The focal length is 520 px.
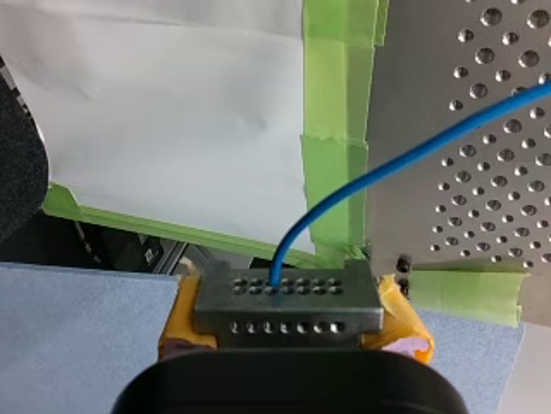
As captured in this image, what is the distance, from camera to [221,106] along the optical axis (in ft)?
1.12

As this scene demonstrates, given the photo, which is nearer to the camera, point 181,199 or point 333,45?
point 333,45

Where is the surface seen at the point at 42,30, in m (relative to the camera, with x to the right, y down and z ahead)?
(-0.165, -0.124, 0.372)

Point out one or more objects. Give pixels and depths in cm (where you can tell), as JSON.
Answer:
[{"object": "perforated table", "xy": [546, 173], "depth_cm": 29.1}, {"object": "blue cable", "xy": [462, 130]}]

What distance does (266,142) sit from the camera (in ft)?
1.14

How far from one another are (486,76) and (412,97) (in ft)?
0.13

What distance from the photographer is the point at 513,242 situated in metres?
0.34

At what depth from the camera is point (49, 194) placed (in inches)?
19.74

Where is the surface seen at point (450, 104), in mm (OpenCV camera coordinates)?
(94, -55, 281)

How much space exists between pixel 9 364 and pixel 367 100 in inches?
20.59

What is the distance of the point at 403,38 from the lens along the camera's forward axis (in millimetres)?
263

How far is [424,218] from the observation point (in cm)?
34.8

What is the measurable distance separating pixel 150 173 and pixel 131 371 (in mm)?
247

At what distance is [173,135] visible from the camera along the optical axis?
383mm

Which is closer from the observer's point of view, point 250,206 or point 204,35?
point 204,35

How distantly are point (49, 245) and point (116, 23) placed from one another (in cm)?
53.7

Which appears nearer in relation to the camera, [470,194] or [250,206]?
[470,194]

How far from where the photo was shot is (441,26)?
0.830ft
